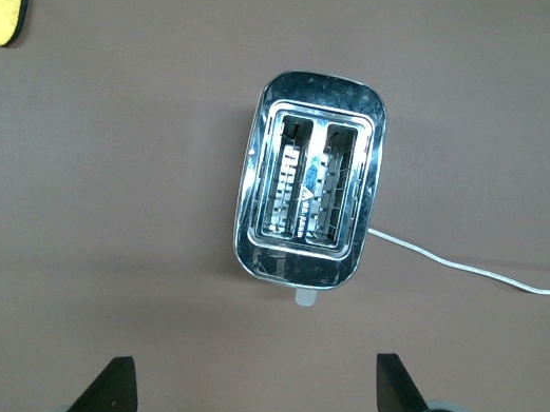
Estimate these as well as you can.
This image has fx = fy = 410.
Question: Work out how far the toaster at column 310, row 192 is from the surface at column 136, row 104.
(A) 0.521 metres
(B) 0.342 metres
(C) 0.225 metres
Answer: B

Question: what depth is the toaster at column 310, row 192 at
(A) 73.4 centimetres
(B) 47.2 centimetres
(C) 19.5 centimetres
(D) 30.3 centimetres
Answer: B

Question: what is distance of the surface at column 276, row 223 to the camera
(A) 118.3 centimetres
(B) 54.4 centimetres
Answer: B

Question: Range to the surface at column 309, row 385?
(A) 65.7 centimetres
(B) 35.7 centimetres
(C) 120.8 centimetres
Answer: A

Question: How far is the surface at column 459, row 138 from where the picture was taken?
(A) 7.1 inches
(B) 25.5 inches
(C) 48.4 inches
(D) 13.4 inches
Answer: B

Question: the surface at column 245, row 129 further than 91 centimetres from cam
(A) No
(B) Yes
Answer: A

